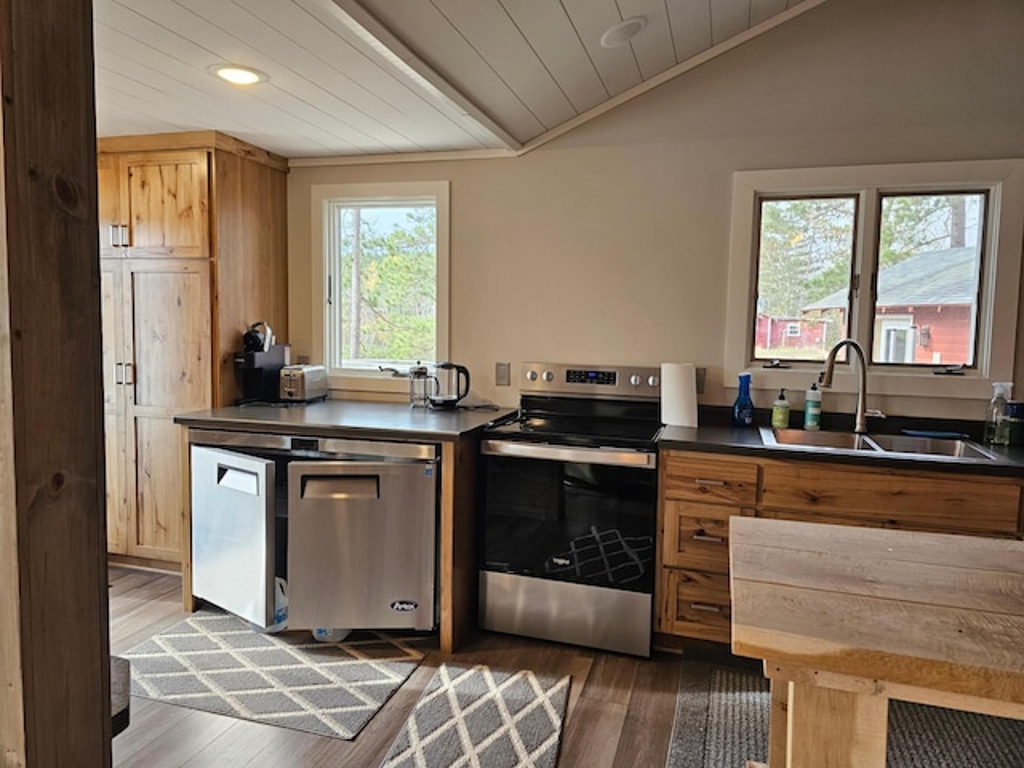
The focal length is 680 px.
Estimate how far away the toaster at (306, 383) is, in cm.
324.0
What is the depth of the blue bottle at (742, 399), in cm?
284.2
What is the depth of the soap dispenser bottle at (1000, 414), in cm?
256.4
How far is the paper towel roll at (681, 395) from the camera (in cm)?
283.4
